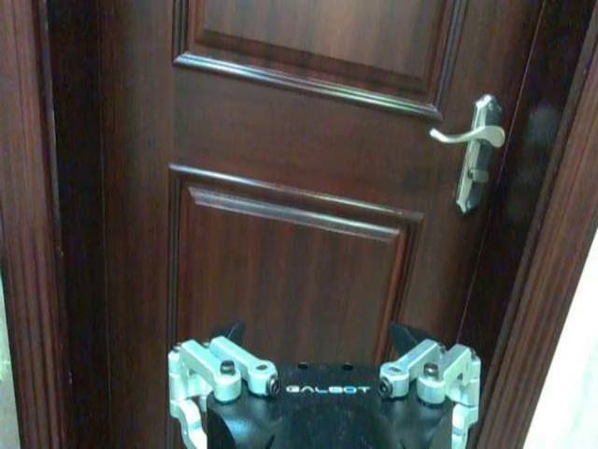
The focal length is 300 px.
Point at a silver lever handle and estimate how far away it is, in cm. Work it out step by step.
Pixel: (491, 133)
Opposite edges: (432, 136), (505, 136)
Apparent size = 505 - 432 = 73 px
Real size ~ 11.4 cm
Distance from the camera = focal length * real size / apparent size = 300 * 11.4 / 73 = 46.8 cm
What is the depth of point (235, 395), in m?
0.147
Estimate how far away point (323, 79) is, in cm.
49.6
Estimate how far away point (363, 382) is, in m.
0.146
